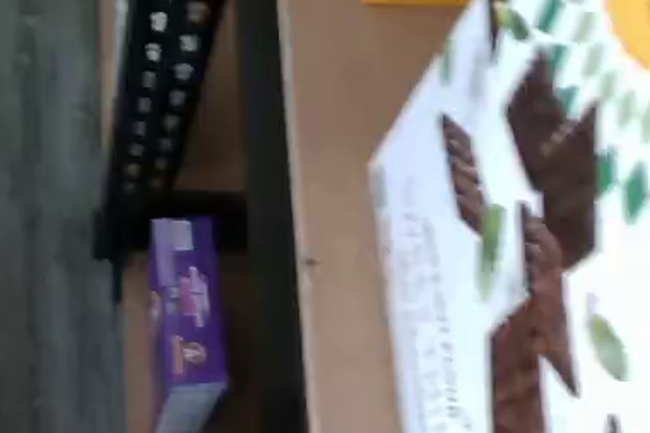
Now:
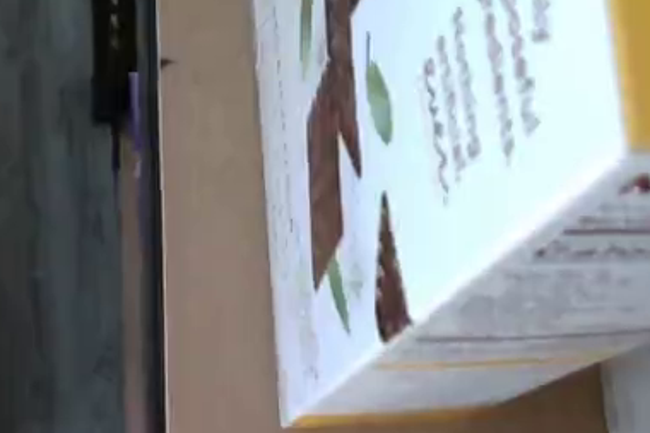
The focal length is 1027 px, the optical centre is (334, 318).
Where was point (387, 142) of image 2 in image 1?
[619, 379]
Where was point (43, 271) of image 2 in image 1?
[44, 402]
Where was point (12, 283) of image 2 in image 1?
[14, 414]
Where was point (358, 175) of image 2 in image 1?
[573, 395]
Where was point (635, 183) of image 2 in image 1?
out of view
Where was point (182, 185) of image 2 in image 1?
[327, 367]
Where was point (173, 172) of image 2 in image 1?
[320, 355]
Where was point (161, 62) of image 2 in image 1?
[305, 262]
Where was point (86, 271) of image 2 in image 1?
[85, 401]
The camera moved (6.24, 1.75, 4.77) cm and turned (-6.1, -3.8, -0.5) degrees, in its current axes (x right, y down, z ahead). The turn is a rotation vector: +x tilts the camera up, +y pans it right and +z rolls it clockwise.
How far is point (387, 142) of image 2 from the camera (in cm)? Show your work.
Same point in image 1: (619, 379)
Lens distortion: small
Without the rotation = (619, 379) rotated by (6.1, 3.8, 0.5) degrees = (694, 272)
Disparity in x = 694 - 387 = 307 px
Pixels from centre = 694 - 334 = 360 px
Depth = (focal length × move right - pixels from centre × move ahead) / disparity = (1027 × 6.24 - 360 × 4.77) / 307 = (6408.48 - 1717.2) / 307 = 4691.28 / 307 = 15.3 cm
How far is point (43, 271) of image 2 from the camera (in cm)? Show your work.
Same point in image 1: (44, 402)
Lens distortion: small
Without the rotation = (44, 402) rotated by (6.1, 3.8, 0.5) degrees = (117, 290)
Disparity in x = 117 - 43 = 74 px
Pixels from centre = 117 - 334 = -217 px
Depth = (focal length × move right - pixels from centre × move ahead) / disparity = (1027 × 6.24 - (-217) × 4.77) / 74 = (6408.48 - (-1035.09)) / 74 = 7443.57 / 74 = 100.6 cm
